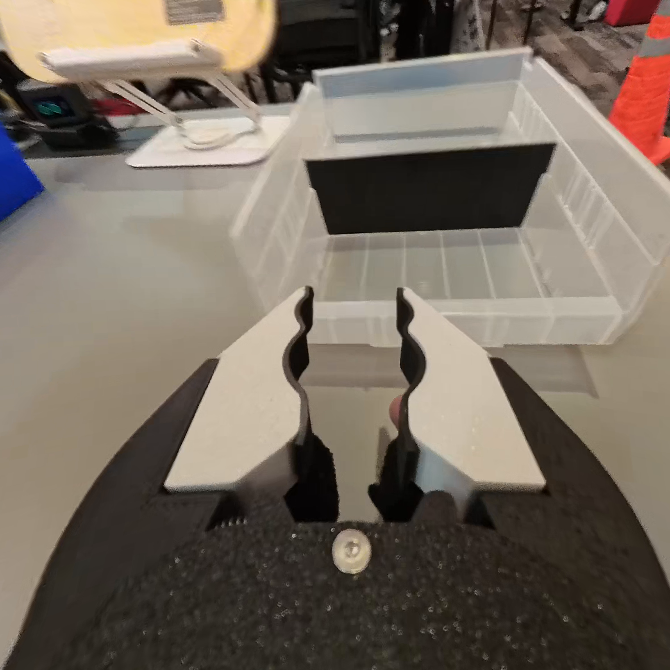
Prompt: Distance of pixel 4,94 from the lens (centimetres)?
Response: 112.2

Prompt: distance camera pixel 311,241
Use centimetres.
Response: 27.5

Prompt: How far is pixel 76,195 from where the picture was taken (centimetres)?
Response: 47.4

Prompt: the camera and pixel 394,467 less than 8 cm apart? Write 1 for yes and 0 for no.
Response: 0

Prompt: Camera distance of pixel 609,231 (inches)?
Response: 6.9

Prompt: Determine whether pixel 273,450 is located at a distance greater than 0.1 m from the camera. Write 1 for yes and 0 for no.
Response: 0

